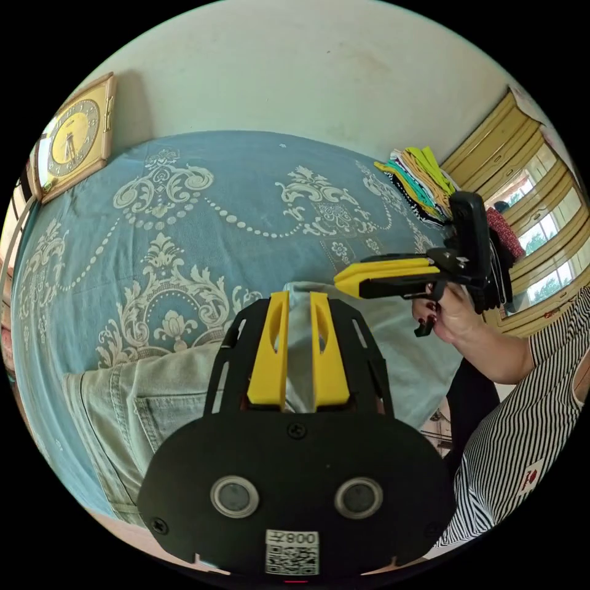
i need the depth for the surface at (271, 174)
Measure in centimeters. ~51.9 centimeters.
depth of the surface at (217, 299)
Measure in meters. ~0.329 meters.
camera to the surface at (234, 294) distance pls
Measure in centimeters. ~34.4 centimeters.
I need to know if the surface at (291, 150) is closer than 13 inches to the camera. No.
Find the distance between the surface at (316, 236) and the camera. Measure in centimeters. ~47.8 centimeters.
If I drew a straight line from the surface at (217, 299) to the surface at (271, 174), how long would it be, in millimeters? ~490 millimeters.
